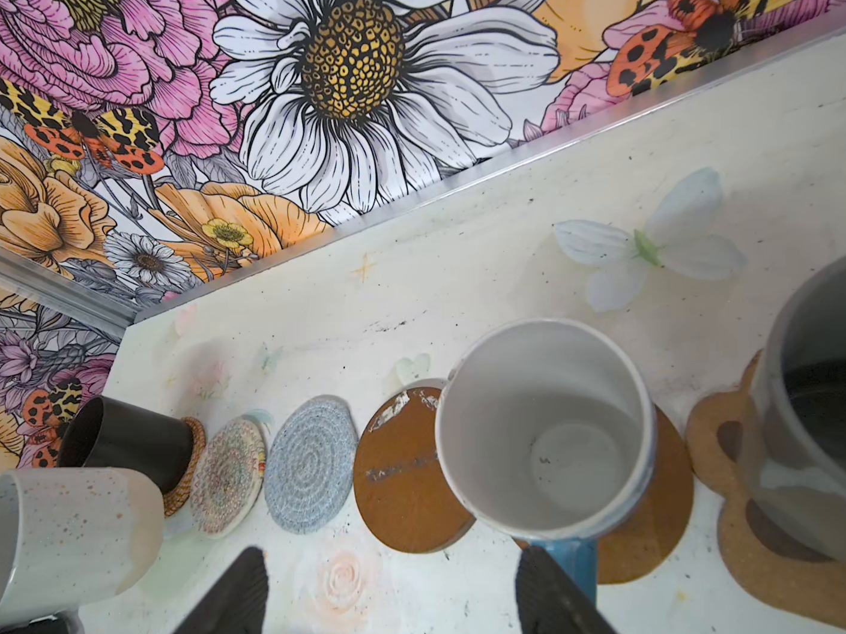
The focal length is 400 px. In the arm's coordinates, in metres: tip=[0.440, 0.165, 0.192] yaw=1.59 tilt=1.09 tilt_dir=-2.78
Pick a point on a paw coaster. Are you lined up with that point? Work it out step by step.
Paw coaster: pixel (724, 449)
Going straight down, the gripper lands at: (562, 575)
Error right in the image ≈ 0.092 m
Error up in the image ≈ 0.051 m
Image right, in the arm's axes = (cos(yaw), sin(yaw)) = (cos(1.59), sin(1.59)) = (-0.019, 1.000)
Image up, in the arm's axes = (-sin(yaw), cos(yaw)) = (-1.000, -0.019)
Move = error right * image right + error up * image up = 0.092 * (-0.019, 1.000) + 0.051 * (-1.000, -0.019) = (-0.053, 0.091) m
New position = tip + move = (0.440, 0.165) + (-0.053, 0.091) = (0.387, 0.256) m
Distance to move = sqrt((-0.053)^2 + 0.091^2) = 0.105 m
Lined up (within 0.02 m)? 0.105 >= 0.02, so no
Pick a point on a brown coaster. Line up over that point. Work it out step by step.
Brown coaster: pixel (655, 519)
Going straight down, the gripper lands at: (562, 575)
Error right in the image ≈ 0.053 m
Error up in the image ≈ 0.022 m
Image right, in the arm's axes = (cos(yaw), sin(yaw)) = (cos(1.59), sin(1.59)) = (-0.019, 1.000)
Image up, in the arm's axes = (-sin(yaw), cos(yaw)) = (-1.000, -0.019)
Move = error right * image right + error up * image up = 0.053 * (-0.019, 1.000) + 0.022 * (-1.000, -0.019) = (-0.023, 0.053) m
New position = tip + move = (0.440, 0.165) + (-0.023, 0.053) = (0.417, 0.218) m
Distance to move = sqrt((-0.023)^2 + 0.053^2) = 0.058 m
Lined up already (within 0.02 m)? 0.058 >= 0.02, so no
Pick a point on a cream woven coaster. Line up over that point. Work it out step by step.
Cream woven coaster: pixel (229, 478)
Going straight down, the gripper lands at: (562, 575)
Error right in the image ≈ -0.300 m
Error up in the image ≈ 0.085 m
Image right, in the arm's axes = (cos(yaw), sin(yaw)) = (cos(1.59), sin(1.59)) = (-0.019, 1.000)
Image up, in the arm's axes = (-sin(yaw), cos(yaw)) = (-1.000, -0.019)
Move = error right * image right + error up * image up = -0.300 * (-0.019, 1.000) + 0.085 * (-1.000, -0.019) = (-0.079, -0.302) m
New position = tip + move = (0.440, 0.165) + (-0.079, -0.302) = (0.361, -0.137) m
Distance to move = sqrt((-0.079)^2 + (-0.302)^2) = 0.312 m
Lined up already (within 0.02 m)? 0.312 >= 0.02, so no
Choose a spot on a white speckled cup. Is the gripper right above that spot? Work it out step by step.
White speckled cup: pixel (56, 537)
Going straight down, the gripper lands at: (562, 575)
Error right in the image ≈ -0.267 m
Error up in the image ≈ 0.023 m
Image right, in the arm's axes = (cos(yaw), sin(yaw)) = (cos(1.59), sin(1.59)) = (-0.019, 1.000)
Image up, in the arm's axes = (-sin(yaw), cos(yaw)) = (-1.000, -0.019)
Move = error right * image right + error up * image up = -0.267 * (-0.019, 1.000) + 0.023 * (-1.000, -0.019) = (-0.018, -0.267) m
New position = tip + move = (0.440, 0.165) + (-0.018, -0.267) = (0.422, -0.102) m
Distance to move = sqrt((-0.018)^2 + (-0.267)^2) = 0.268 m
Lined up (within 0.02 m)? 0.268 >= 0.02, so no
